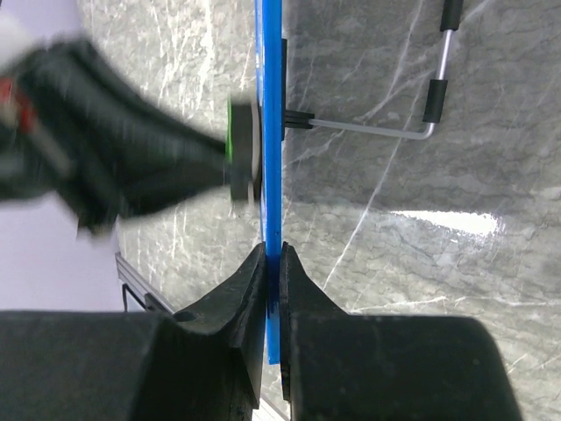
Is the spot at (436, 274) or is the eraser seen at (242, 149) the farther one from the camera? The spot at (436, 274).
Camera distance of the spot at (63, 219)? About 77.3cm.
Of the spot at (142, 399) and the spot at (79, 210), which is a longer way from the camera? The spot at (79, 210).
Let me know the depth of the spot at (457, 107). About 21.0cm.
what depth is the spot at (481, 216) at About 21.4cm.
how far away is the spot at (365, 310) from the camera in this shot About 30.2cm.
